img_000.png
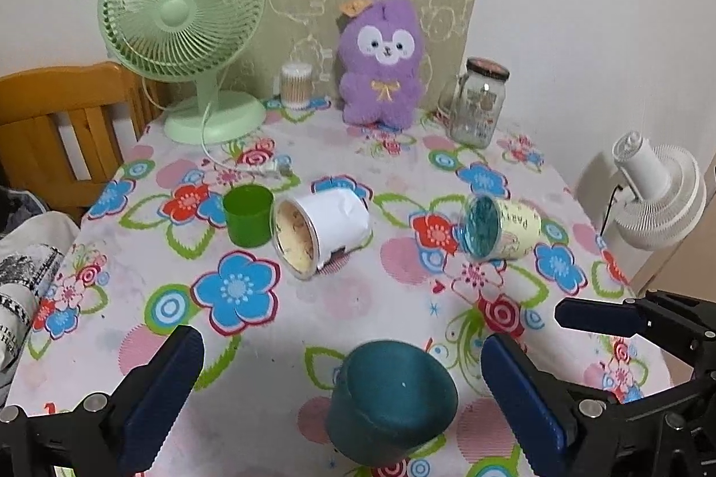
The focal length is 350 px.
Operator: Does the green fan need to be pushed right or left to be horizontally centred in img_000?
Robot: Right
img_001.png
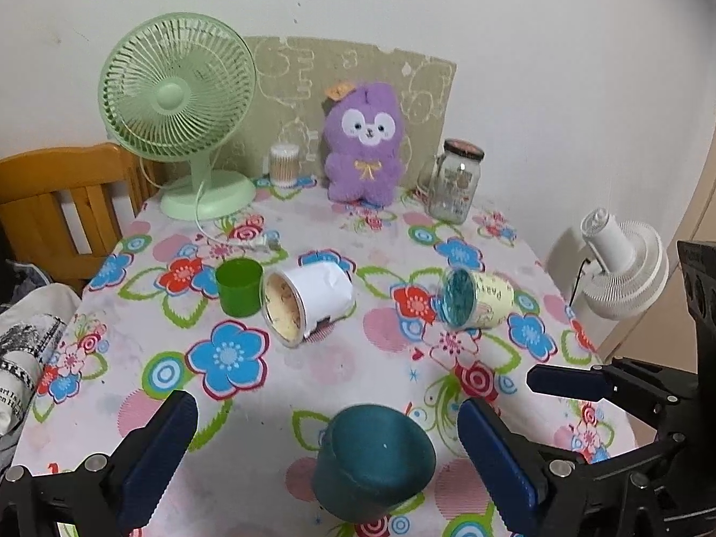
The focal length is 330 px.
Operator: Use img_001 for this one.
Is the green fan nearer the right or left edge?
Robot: Left
